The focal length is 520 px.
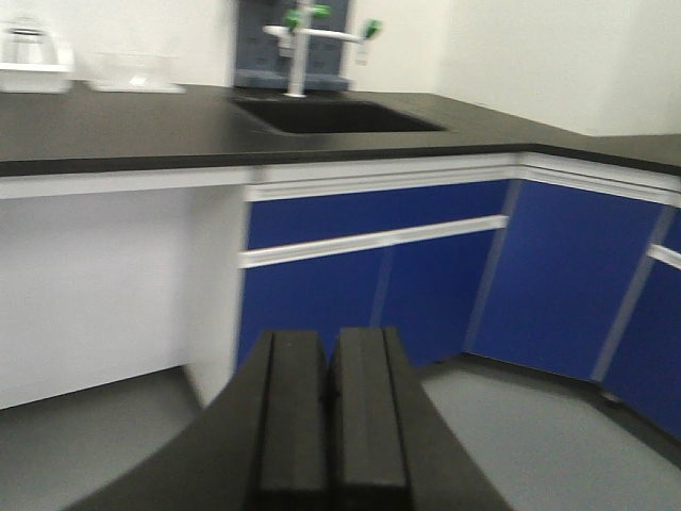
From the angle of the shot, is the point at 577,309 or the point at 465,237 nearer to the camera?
the point at 465,237

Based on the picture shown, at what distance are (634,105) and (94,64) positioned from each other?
61.23 inches

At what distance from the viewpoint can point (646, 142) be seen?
5.175 feet

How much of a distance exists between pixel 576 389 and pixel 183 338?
1.209 metres

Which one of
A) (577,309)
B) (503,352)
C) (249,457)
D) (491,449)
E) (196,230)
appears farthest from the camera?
(503,352)

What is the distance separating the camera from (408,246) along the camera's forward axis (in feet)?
4.293

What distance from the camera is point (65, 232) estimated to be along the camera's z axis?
122.4 centimetres

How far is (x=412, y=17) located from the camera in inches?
73.01

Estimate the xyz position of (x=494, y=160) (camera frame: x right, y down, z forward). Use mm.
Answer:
(424, -189, 1347)

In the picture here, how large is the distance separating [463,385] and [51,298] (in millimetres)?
1170

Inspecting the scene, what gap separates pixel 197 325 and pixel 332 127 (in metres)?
0.720

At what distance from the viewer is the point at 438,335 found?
152.8 centimetres

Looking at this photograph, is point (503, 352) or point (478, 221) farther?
point (503, 352)

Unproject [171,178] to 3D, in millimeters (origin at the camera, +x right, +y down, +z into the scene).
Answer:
(-269, -97, 915)

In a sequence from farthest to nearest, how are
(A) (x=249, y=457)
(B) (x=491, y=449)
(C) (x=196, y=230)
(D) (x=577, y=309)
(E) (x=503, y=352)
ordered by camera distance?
(E) (x=503, y=352), (D) (x=577, y=309), (B) (x=491, y=449), (C) (x=196, y=230), (A) (x=249, y=457)

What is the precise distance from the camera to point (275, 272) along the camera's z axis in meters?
1.122

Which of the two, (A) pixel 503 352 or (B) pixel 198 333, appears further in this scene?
(A) pixel 503 352

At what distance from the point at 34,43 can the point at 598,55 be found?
1486mm

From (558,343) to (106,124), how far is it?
133.7 centimetres

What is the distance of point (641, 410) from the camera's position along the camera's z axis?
1.481 m

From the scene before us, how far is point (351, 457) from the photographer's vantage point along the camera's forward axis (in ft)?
0.254

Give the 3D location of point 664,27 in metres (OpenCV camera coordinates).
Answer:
(0.967, -0.596, 1.522)

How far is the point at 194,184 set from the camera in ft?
3.084
